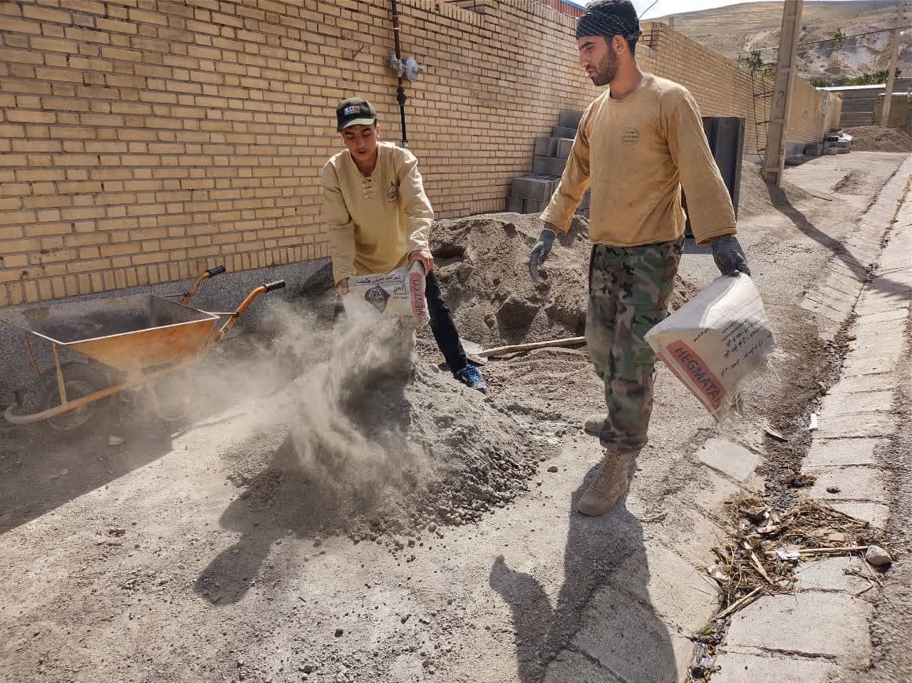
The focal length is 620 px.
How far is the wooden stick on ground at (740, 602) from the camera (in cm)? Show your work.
Edges: (716, 618), (765, 587)
Physical size ≈ 24.0 cm
Size in pixels = √((765 - 716)² + (618 - 587)²) = 58 px
Distance = focal length · physical size / size in pixels = 620 · 24.0 / 58 = 256.6 cm
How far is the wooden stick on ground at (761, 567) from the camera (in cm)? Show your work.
Edges: (750, 552), (771, 585)
Physical size ≈ 17.2 cm
Size in pixels = √((771 - 750)² + (585 - 552)²) = 39 px
Distance = focal length · physical size / size in pixels = 620 · 17.2 / 39 = 273.4 cm
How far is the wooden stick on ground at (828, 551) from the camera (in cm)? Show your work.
Edges: (798, 552), (867, 549)
Physical size ≈ 30.3 cm
Size in pixels = √((867 - 798)² + (552 - 549)²) = 69 px
Distance = focal length · physical size / size in pixels = 620 · 30.3 / 69 = 272.3 cm
